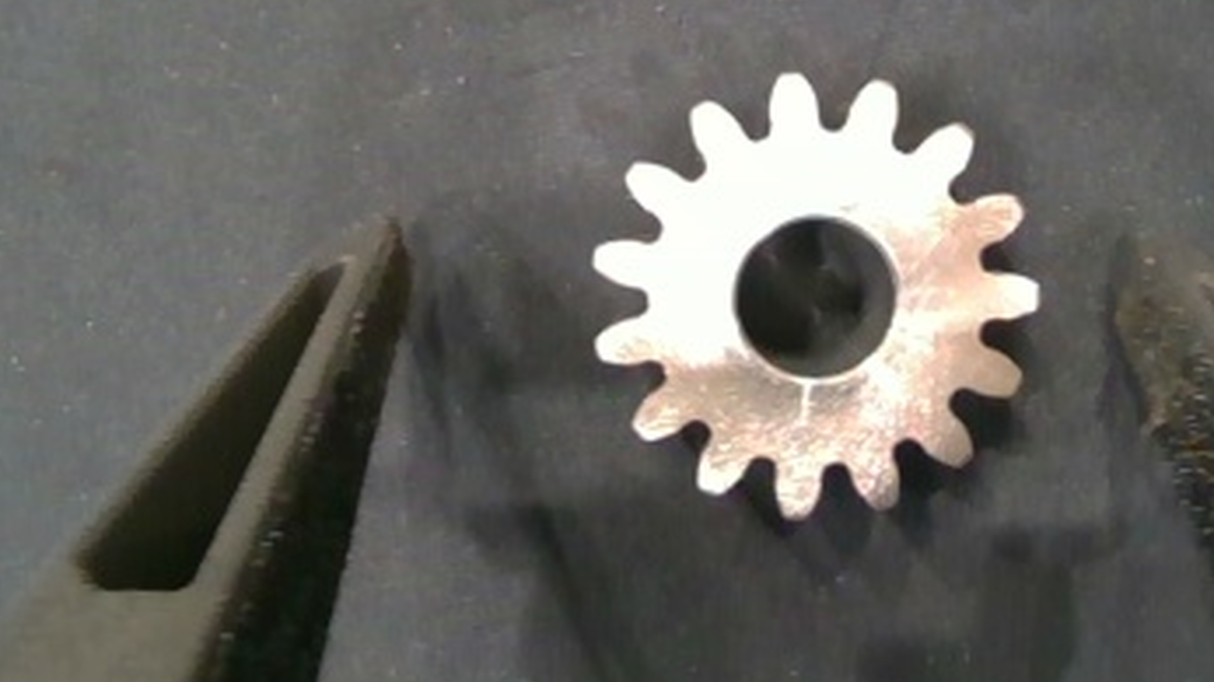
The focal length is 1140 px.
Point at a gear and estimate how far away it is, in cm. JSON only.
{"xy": [788, 414], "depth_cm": 11.0}
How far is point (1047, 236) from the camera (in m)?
0.132
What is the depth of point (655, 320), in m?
0.113
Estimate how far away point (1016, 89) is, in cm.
13.0
